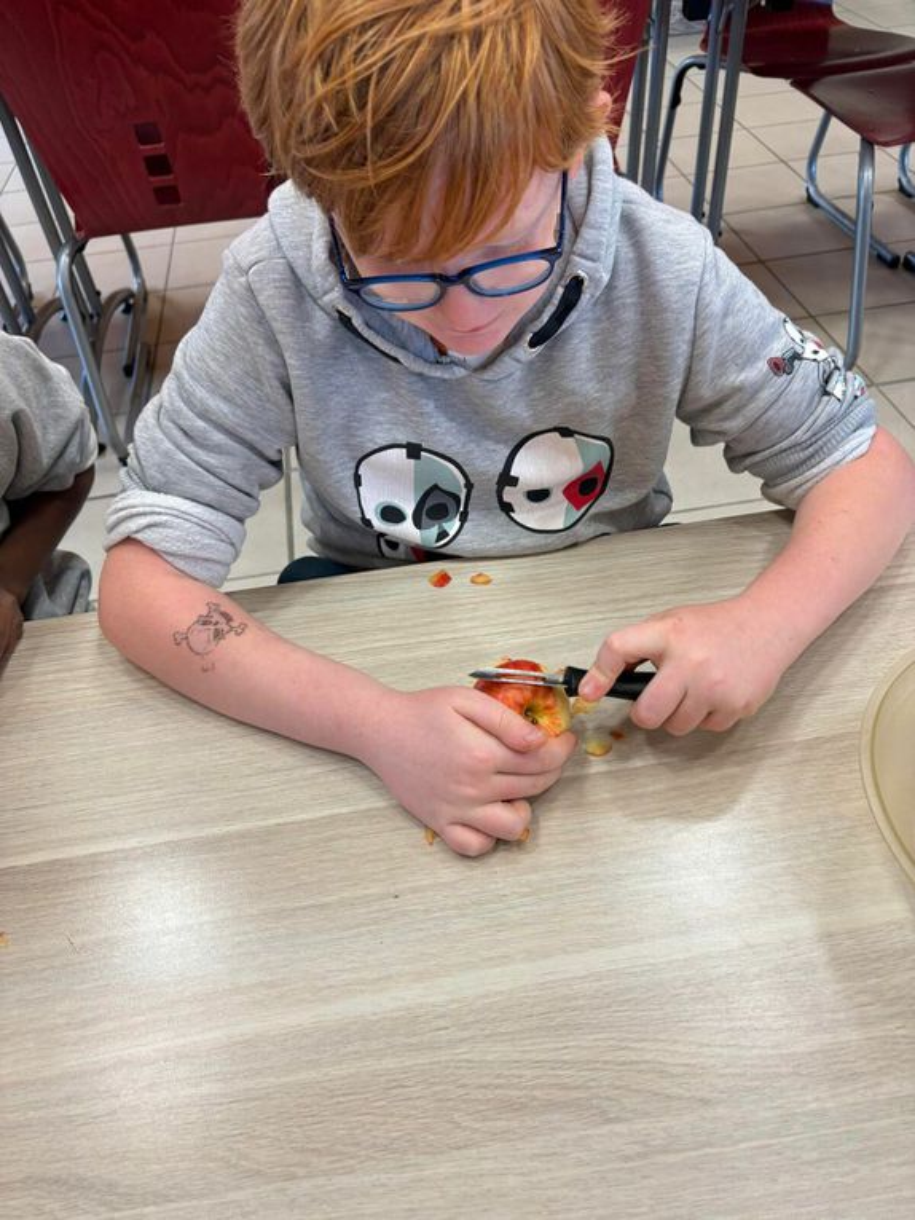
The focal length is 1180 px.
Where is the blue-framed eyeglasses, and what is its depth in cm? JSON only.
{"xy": [471, 276], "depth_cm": 67.6}
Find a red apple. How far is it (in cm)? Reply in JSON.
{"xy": [531, 699], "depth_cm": 70.4}
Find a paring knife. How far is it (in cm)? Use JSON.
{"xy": [569, 680], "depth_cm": 70.3}
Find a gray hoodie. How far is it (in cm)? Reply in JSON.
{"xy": [477, 420], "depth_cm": 85.5}
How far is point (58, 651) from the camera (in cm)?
78.9
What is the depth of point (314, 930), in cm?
62.7
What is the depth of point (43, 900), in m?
0.650
